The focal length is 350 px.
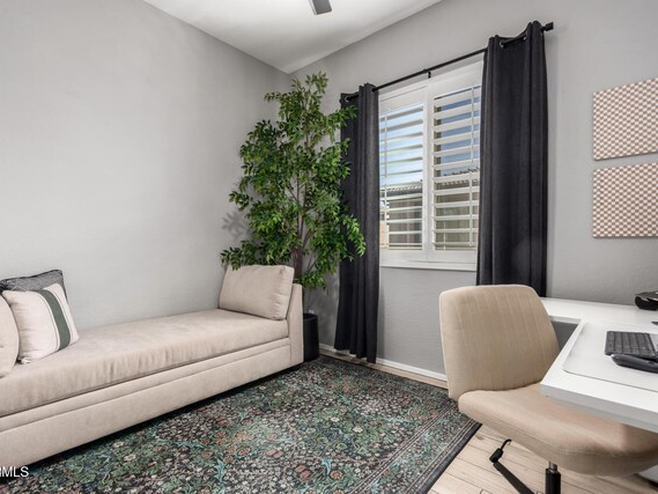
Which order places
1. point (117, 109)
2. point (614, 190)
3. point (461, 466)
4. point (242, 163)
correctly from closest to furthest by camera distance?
point (461, 466) → point (614, 190) → point (117, 109) → point (242, 163)

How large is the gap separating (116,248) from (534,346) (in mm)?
2641

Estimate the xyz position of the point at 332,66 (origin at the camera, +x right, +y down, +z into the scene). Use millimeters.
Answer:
(28, -1748, 3396)

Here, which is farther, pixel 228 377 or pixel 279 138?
pixel 279 138

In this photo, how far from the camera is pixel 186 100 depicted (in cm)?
292

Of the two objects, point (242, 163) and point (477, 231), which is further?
point (242, 163)

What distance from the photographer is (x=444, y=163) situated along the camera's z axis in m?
2.70

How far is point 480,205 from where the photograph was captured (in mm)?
2422

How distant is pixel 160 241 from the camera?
2757 millimetres

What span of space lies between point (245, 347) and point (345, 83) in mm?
2515

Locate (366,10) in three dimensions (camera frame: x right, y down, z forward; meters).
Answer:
(0.29, -1.86, 2.77)

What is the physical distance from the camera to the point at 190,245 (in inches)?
117

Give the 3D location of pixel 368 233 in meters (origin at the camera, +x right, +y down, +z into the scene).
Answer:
(0.33, -0.12, 2.97)

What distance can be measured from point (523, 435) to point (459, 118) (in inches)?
86.9

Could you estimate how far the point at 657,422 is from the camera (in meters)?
0.68

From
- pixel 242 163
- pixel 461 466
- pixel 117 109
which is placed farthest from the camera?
pixel 242 163

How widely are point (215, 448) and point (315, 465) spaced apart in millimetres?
516

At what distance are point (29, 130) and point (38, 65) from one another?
1.37 ft

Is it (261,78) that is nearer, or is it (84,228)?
(84,228)

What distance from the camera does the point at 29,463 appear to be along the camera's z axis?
1.49m

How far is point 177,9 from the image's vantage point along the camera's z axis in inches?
108

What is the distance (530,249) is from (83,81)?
312cm

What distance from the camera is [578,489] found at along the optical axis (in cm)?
149
